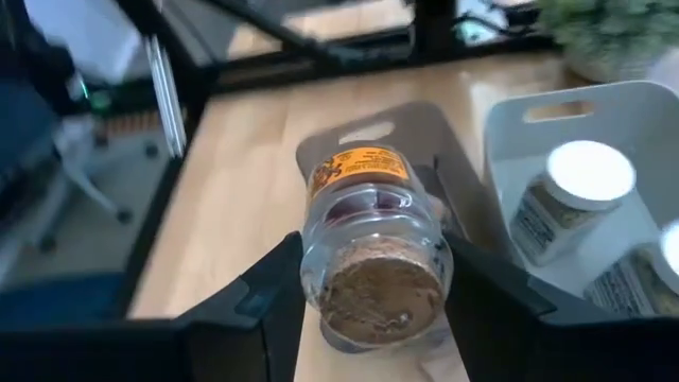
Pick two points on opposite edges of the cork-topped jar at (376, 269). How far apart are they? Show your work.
Physical size ≈ 5.8 cm
Endpoints: (335, 154), (402, 340)
Size in pixels = √((402 − 335)² + (340 − 154)²) = 198 px
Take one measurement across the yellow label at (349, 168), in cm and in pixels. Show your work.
Physical size ≈ 2.9 cm
Endpoints: (313, 176), (401, 159)
Size in pixels = √((401 − 313)² + (176 − 159)²) = 90 px
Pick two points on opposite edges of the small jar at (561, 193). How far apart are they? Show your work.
Physical size ≈ 4.8 cm
Endpoints: (542, 173), (593, 225)
Size in pixels = √((593 − 542)² + (225 − 173)²) = 73 px
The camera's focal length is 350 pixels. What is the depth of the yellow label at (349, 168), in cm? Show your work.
Depth = focal length × physical size / size in pixels = 350 × 2.9 / 90 = 11.3 cm
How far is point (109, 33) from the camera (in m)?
1.98
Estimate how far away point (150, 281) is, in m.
0.39
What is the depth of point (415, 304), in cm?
8.4
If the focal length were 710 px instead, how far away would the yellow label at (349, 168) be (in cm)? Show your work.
Depth = focal length × physical size / size in pixels = 710 × 2.9 / 90 = 22.9 cm
